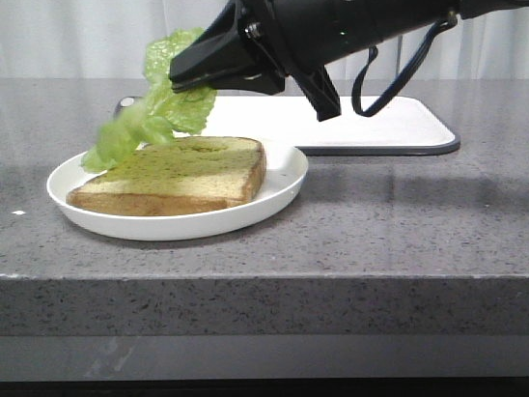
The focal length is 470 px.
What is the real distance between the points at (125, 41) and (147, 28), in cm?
5.1
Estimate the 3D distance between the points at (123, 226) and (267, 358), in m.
0.122
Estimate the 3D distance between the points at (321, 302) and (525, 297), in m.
0.113
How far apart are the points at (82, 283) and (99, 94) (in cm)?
71.1
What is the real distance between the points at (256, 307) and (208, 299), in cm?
2.6
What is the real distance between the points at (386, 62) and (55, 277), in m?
0.701
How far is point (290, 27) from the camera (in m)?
0.279
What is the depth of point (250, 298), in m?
0.264
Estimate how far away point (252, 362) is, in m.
0.306
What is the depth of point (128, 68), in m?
0.853
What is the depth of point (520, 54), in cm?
86.0
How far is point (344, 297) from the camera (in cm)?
26.3
